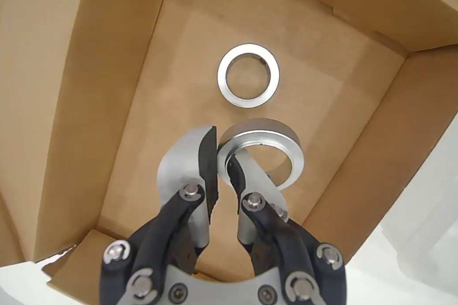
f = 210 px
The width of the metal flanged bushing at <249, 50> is 0.05 m.
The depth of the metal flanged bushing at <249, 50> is 0.16 m.
